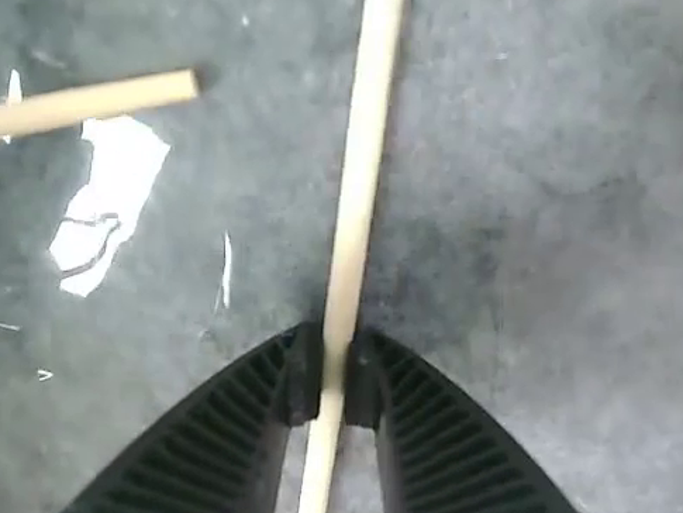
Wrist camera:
Between pixel (465, 491) and pixel (10, 444), the one that comes first in depth is pixel (465, 491).
From the lens, the pale wooden chopstick at (362, 143) is about 10.0 cm away.
The picture puts pixel (23, 362) at a depth of 12.1 cm.
Of pixel (62, 206) and pixel (438, 495), the one with the larger depth is pixel (62, 206).
Pixel (618, 416) is at a depth of 11.8 cm.
The distance from the pale wooden chopstick at (362, 143) to pixel (62, 206) is 5.1 cm.
